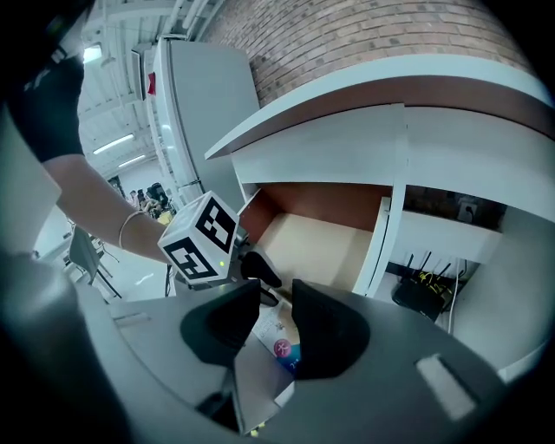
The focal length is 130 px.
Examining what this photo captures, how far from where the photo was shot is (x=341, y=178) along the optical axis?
146mm

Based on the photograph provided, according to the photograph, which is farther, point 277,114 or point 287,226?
point 287,226

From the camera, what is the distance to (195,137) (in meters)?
0.493

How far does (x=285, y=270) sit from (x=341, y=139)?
0.843 ft

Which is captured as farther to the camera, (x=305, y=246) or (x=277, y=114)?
(x=305, y=246)

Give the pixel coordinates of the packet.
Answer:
[279,342]

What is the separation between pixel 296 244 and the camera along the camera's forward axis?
1.000ft

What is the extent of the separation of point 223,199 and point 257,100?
0.688 metres

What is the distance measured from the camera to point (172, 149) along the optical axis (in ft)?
1.735

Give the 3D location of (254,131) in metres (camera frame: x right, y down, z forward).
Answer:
(-0.029, -0.108, 0.144)

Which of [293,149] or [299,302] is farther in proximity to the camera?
[293,149]

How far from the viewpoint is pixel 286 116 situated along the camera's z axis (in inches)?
4.28

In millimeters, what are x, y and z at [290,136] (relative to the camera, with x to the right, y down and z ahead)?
(18, -112, 162)

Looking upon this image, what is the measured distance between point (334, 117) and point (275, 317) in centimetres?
30.5

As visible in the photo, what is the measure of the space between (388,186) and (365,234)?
119 millimetres

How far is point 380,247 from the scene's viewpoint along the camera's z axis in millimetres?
120

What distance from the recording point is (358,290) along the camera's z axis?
10.8 cm

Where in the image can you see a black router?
(425, 296)

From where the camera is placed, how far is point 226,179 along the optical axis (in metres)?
0.657
